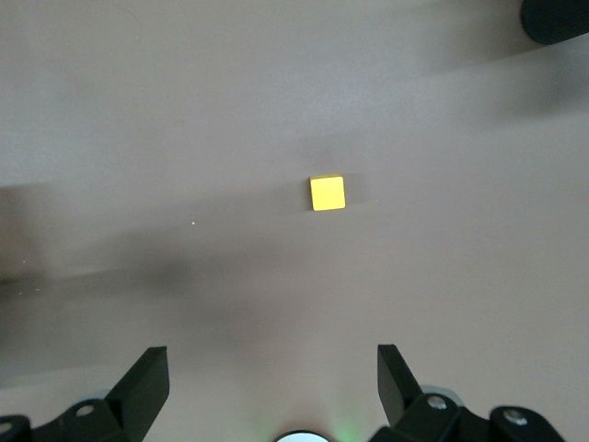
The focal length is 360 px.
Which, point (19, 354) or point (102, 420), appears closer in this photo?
point (102, 420)

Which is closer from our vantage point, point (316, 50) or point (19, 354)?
point (316, 50)

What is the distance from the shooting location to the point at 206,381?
2.227 feet

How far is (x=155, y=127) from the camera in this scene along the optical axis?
57.0 centimetres

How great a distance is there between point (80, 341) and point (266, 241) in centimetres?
40.2

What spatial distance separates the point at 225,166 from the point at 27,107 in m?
0.33

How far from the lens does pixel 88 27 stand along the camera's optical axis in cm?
53.5

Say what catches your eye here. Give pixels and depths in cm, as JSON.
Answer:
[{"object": "block", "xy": [327, 193], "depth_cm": 55.1}]

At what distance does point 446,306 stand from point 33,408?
81.8 centimetres

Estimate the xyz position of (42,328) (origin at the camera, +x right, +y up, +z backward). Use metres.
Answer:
(-0.471, -0.196, -0.653)

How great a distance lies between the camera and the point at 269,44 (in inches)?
21.33

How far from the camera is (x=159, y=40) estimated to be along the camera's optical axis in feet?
1.77

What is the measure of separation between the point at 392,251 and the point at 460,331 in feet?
0.68

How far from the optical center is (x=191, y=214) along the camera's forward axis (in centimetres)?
60.4

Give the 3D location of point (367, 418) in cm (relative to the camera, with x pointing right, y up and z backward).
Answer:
(14.0, -38.7, -69.8)

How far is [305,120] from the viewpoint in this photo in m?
0.57

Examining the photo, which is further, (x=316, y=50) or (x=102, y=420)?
(x=316, y=50)

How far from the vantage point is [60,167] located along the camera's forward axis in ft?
1.92
